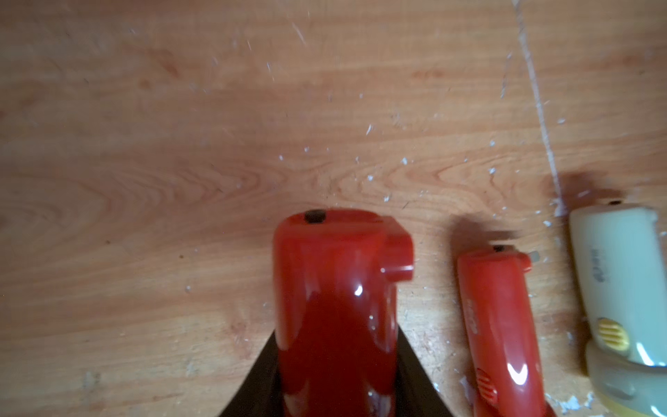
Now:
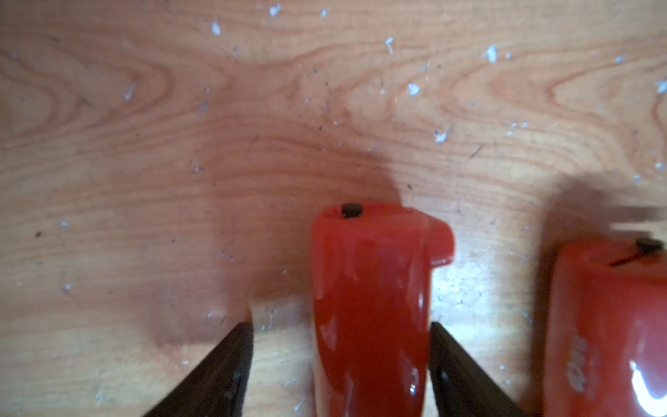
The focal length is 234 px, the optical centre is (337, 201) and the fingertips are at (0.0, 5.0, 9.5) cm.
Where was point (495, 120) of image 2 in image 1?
[412, 190]
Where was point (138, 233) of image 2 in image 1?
[232, 254]
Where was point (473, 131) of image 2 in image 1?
[402, 195]
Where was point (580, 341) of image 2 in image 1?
[469, 301]
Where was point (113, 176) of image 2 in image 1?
[225, 224]
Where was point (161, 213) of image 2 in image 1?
[245, 243]
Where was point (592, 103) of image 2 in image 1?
[459, 179]
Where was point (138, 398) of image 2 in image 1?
[213, 369]
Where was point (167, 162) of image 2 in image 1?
[253, 216]
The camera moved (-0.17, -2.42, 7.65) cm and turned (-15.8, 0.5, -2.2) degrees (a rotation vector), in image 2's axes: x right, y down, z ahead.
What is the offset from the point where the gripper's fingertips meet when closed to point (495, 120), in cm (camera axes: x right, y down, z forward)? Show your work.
Match in image 1: (412, 190)
Lens distortion: small
Corrected for the turn = (412, 190) rotated by (15.8, -0.5, 2.2) degrees = (415, 126)
Disparity in x = 415 - 495 = -80 px
Pixels from centre = 415 - 337 = 78 px
Depth = (focal length · move right - pixels from centre · move ahead) / disparity = (234 · (-0.17) - 78 · 7.65) / (-80) = (-39.78 - 596.7) / (-80) = -636.48 / (-80) = 8.0 cm
Right of the camera ≈ 5.4 cm
Down from the camera ≈ -2.6 cm
Offset = (right, down, depth) - fingertips = (5.4, -2.6, 8.0) - (0.0, 5.0, 9.5) = (5.4, -7.6, -1.5) cm
Is that point where the fingertips would close? no
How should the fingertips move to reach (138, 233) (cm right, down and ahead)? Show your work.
Match in image 1: (232, 254)
Lens distortion: small
Corrected for the turn = (232, 254) rotated by (15.8, -0.5, 2.2) degrees = (231, 185)
Disparity in x = 231 - 138 = 93 px
Pixels from centre = 231 - 337 = -106 px
Depth = (focal length · move right - pixels from centre · move ahead) / disparity = (234 · (-0.17) - (-106) · 7.65) / 93 = (-39.78 - (-810.9)) / 93 = 771.12 / 93 = 8.3 cm
Right of the camera = (x - centre x) · depth / focal length = (138 - 337) · 8.3 / 234 = -7.1 cm
Down from the camera = (y - centre y) · depth / focal length = (233 - 201) · 8.3 / 234 = 1.1 cm
Offset = (right, down, depth) - fingertips = (-7.1, 1.1, 8.3) - (0.0, 5.0, 9.5) = (-7.1, -3.9, -1.2) cm
Is that point where the fingertips would close? no
